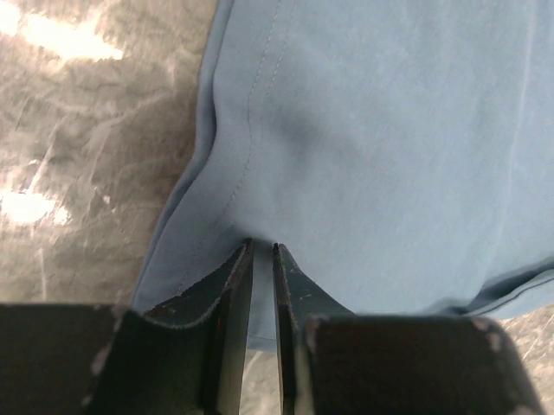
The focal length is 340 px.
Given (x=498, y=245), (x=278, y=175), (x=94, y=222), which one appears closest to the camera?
(x=94, y=222)

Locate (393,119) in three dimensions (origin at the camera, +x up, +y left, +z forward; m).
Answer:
(0.045, -0.059, 0.169)

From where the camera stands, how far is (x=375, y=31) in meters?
0.149

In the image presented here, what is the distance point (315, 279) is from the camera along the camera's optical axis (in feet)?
0.579

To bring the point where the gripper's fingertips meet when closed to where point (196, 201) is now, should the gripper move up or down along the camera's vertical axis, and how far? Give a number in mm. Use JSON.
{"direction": "up", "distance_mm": 21}

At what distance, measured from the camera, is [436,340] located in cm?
3.2

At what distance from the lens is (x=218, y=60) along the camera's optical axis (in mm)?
124

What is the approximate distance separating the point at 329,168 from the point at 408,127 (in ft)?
0.168

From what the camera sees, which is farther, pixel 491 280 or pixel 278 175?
pixel 491 280

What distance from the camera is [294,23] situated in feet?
0.434

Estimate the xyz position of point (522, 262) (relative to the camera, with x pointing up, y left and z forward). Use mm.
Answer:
(-42, -198, 269)

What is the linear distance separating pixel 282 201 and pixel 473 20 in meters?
0.138

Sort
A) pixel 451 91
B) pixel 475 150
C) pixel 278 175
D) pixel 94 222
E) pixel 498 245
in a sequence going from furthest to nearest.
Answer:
pixel 498 245 → pixel 475 150 → pixel 451 91 → pixel 278 175 → pixel 94 222

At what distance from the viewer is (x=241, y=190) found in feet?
0.462

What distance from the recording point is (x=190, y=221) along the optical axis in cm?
13.7

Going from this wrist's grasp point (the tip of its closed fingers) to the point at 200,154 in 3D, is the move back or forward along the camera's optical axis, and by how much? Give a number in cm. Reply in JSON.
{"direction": "back", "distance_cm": 1.8}

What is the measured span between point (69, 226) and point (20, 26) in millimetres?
63

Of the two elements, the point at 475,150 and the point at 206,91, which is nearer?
the point at 206,91

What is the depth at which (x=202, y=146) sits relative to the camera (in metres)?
0.131

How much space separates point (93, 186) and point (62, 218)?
1.5 cm

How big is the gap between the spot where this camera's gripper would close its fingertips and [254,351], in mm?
60

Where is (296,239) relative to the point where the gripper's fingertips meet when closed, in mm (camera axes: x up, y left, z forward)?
(4, -16, 14)

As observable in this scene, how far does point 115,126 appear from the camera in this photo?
11.6cm

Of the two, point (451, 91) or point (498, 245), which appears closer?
point (451, 91)

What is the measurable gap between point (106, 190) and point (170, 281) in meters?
0.045

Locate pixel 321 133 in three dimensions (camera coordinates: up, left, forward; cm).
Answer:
(3.4, -2.1, 15.2)

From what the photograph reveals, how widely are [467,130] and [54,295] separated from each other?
0.219 metres
